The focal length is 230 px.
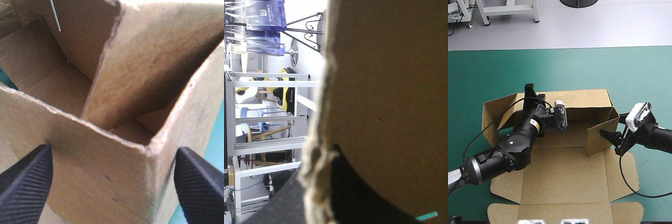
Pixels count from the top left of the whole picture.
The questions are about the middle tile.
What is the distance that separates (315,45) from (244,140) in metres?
1.819

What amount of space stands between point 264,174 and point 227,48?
147.6 cm

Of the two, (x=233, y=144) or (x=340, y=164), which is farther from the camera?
(x=233, y=144)

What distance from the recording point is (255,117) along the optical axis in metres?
3.334

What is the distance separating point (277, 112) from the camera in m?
3.972

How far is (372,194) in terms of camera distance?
7.5 centimetres

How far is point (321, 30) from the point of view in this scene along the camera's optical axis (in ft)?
8.427

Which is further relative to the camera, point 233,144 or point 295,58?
point 295,58

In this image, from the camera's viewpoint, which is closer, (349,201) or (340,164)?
(349,201)

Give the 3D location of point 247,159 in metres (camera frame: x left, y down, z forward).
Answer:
(1.314, 0.704, 3.413)

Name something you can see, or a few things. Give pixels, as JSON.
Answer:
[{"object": "brown board", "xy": [398, 93]}]

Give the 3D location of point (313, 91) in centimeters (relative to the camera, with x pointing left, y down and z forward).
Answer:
(29.8, -27.4, 301.3)

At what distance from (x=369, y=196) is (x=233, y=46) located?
3044 millimetres

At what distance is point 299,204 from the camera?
69 mm

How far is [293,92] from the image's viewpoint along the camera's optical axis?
3445 mm

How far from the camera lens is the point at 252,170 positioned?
205.1 centimetres

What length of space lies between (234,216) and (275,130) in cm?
163.5

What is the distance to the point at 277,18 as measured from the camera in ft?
7.067
